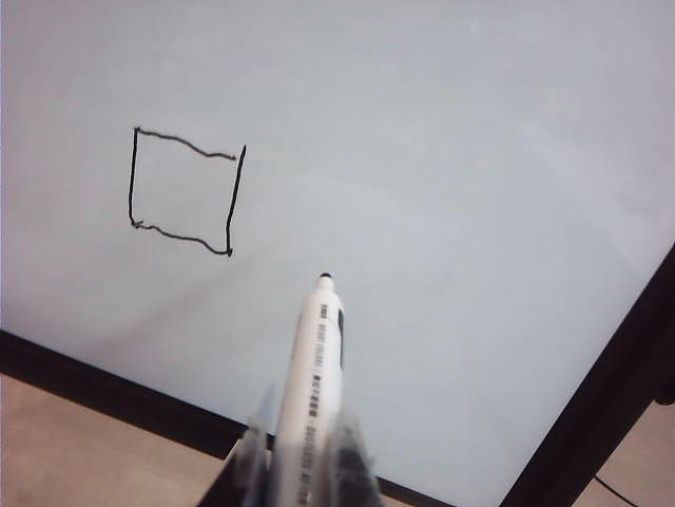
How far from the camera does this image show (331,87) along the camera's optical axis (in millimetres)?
276

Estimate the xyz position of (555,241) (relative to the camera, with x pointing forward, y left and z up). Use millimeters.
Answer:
(283, -124, 6)

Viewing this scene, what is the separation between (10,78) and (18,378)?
0.748 ft

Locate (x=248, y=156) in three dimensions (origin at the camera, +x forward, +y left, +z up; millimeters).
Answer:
(304, 60, 60)

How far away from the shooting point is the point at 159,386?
15.73 inches

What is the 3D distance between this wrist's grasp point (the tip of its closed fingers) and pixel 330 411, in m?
0.011

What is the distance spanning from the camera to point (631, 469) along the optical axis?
1502 millimetres

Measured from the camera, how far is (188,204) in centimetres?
32.8

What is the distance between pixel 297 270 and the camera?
32.8 cm

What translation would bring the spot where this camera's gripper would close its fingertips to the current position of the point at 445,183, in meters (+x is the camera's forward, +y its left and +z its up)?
(0.187, -0.069, 0.078)

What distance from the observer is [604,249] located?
279mm

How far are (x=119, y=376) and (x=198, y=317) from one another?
0.107 m

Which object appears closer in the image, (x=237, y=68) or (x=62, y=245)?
(x=237, y=68)

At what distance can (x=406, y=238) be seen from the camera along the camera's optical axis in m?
0.301

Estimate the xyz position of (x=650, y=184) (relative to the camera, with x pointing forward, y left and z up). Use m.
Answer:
(0.260, -0.166, 0.036)

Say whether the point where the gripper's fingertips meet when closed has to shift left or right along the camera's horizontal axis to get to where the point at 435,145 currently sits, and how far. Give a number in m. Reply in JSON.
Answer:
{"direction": "right", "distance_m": 0.061}

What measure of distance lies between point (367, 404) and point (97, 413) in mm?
211

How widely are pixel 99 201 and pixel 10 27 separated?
12.0 cm

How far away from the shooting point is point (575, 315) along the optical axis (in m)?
0.299

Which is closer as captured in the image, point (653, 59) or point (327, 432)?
point (327, 432)

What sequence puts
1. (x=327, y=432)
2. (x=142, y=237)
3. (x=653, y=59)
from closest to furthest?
(x=327, y=432)
(x=653, y=59)
(x=142, y=237)

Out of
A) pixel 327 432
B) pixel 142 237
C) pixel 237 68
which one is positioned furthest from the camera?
pixel 142 237

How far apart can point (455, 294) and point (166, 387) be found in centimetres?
25.1

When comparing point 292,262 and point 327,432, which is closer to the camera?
point 327,432

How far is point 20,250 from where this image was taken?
377mm

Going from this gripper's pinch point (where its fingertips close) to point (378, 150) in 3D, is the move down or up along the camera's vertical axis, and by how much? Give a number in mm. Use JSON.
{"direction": "up", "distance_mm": 97}

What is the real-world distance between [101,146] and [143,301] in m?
0.118
